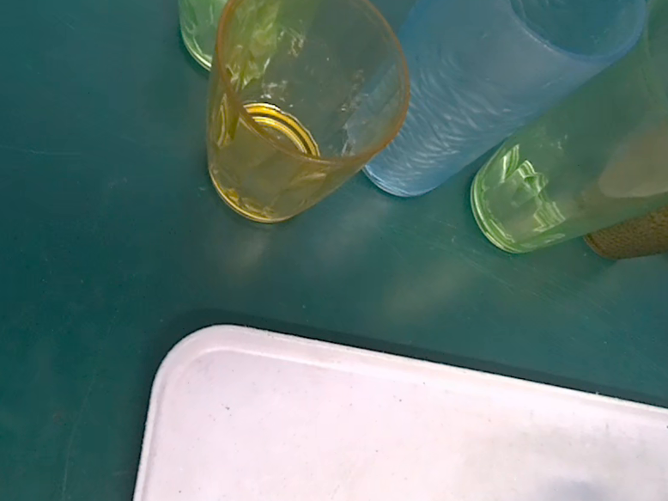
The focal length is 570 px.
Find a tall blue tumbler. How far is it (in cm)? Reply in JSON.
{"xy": [519, 65], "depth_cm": 22.1}
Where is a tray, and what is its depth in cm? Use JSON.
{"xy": [365, 499], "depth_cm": 28.8}
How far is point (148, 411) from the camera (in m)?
0.265
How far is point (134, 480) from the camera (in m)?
0.257
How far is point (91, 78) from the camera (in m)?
0.292
